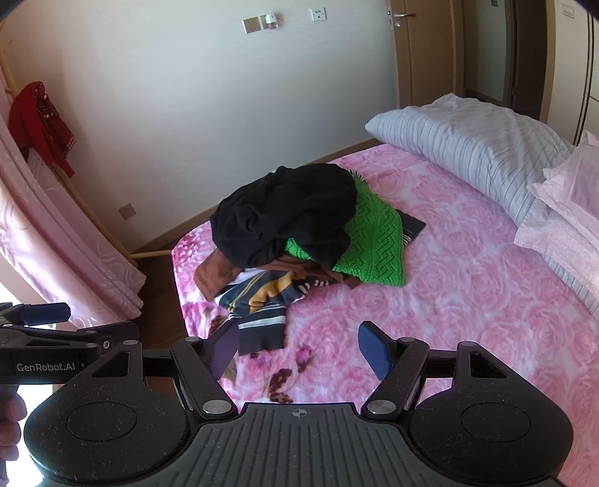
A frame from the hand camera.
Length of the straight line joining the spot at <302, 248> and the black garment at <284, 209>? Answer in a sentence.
Taking depth into account, the spot at <302, 248> and the black garment at <284, 209> are 8.1 cm apart.
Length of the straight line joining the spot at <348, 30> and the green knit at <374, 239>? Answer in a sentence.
Taking depth into account, the spot at <348, 30> and the green knit at <374, 239> are 183.3 cm apart.
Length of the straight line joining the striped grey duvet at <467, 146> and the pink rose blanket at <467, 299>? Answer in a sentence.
Taking depth into account, the striped grey duvet at <467, 146> and the pink rose blanket at <467, 299> are 42.5 cm apart.
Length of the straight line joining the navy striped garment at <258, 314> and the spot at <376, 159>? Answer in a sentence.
Taking depth into account, the navy striped garment at <258, 314> and the spot at <376, 159> are 58.7 cm apart.
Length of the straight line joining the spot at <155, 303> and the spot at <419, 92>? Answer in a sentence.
Taking depth into account, the spot at <155, 303> and the spot at <419, 92> are 231.3 cm apart.
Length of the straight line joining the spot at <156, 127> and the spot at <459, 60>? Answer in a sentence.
Taking depth into account, the spot at <156, 127> and the spot at <459, 60> are 230.8 cm apart.
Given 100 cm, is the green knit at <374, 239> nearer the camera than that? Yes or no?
Yes.
